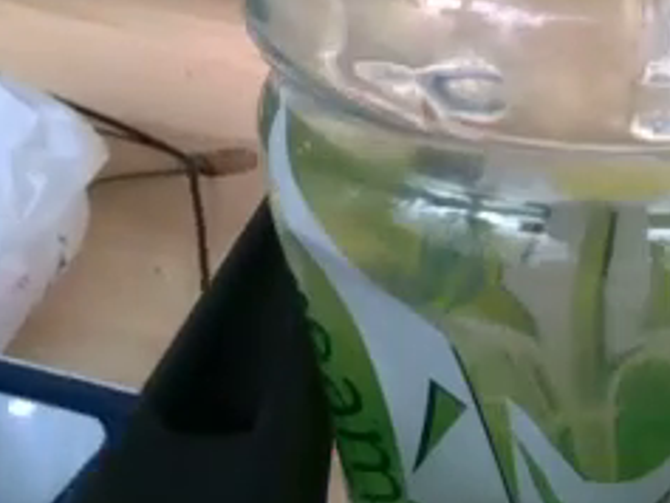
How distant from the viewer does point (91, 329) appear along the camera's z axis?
51.3 centimetres

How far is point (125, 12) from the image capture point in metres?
0.74

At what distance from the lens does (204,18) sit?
0.70 m

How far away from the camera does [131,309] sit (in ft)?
1.73

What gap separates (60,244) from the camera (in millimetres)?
533

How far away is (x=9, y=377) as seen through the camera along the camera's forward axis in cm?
35.7

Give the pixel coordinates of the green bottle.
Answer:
(575, 385)

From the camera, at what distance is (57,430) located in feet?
1.09
